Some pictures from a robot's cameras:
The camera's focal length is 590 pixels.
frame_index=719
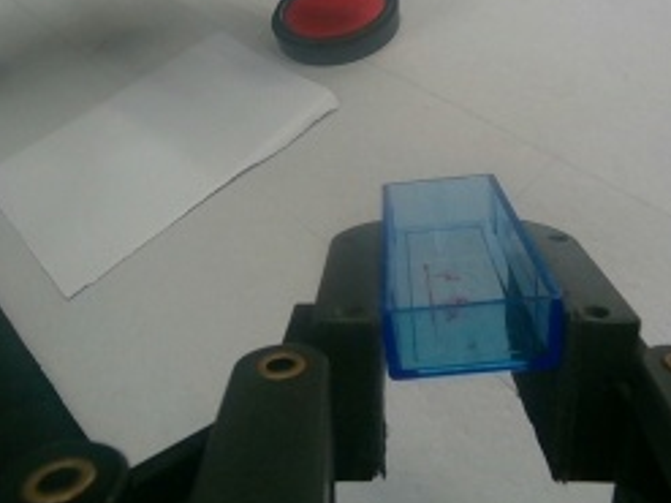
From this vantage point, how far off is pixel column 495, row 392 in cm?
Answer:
19 cm
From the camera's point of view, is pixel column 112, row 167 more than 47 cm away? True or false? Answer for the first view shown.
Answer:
False
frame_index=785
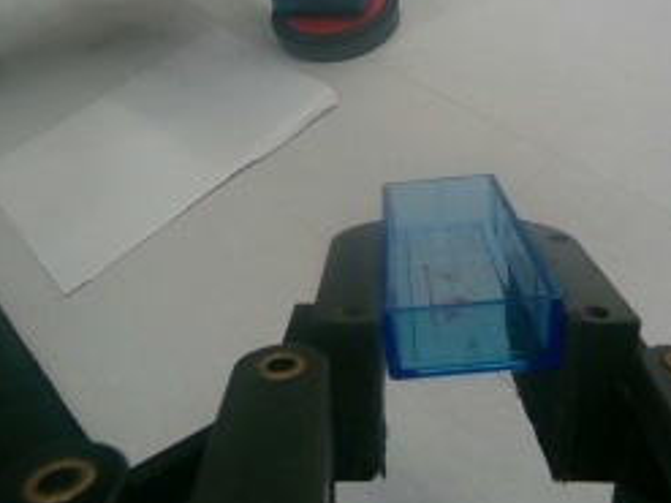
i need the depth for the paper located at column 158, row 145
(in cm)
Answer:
29 cm
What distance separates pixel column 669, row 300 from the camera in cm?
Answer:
19 cm
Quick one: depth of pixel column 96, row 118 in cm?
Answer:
32 cm
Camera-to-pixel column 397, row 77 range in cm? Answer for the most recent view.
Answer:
29 cm
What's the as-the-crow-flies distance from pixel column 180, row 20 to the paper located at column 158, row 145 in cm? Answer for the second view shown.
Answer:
11 cm
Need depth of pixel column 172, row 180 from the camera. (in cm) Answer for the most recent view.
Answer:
28 cm
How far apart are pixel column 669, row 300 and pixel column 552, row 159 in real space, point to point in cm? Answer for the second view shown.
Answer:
8 cm
